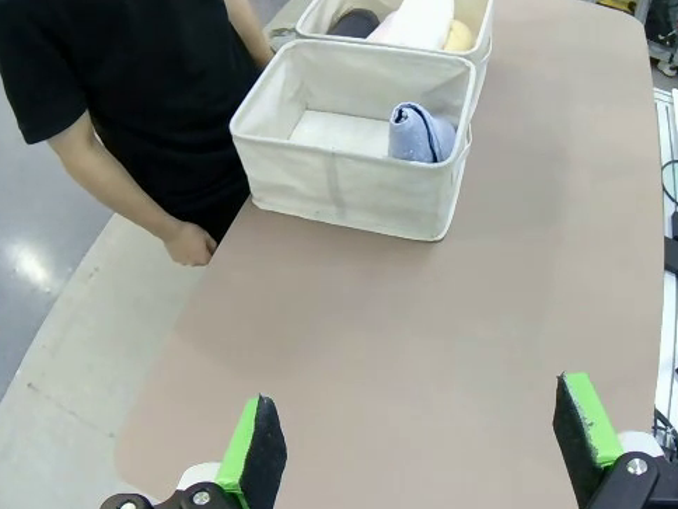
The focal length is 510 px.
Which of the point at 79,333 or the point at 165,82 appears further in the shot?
the point at 79,333

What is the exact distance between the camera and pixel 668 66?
206.8 centimetres

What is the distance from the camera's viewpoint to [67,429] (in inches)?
56.15

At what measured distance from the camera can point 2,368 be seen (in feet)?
5.183

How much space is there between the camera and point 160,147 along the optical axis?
0.814 m

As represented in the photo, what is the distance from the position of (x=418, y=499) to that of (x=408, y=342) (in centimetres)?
18.3

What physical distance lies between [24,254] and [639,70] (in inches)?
86.67

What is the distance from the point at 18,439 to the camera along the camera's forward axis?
141.5 cm

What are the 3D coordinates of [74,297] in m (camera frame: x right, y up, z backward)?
(-0.976, -0.160, -1.703)

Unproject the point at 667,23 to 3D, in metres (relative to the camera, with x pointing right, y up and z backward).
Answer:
(1.629, 1.164, -1.979)

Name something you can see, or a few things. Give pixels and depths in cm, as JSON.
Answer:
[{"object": "blue towel", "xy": [419, 132], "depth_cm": 54.3}, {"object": "white roll", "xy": [416, 16], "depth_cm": 72.1}, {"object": "dark roll", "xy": [355, 23], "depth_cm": 82.7}, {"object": "yellow roll", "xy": [460, 37], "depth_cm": 81.3}]

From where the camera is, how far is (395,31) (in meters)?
0.704

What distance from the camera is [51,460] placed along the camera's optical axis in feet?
4.502

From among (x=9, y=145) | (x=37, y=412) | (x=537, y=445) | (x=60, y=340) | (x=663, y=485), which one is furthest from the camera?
(x=9, y=145)

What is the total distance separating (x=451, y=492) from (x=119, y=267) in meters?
1.581

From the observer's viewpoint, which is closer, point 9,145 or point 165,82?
point 165,82

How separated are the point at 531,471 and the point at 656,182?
19.18 inches

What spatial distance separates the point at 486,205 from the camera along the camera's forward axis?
2.235 feet
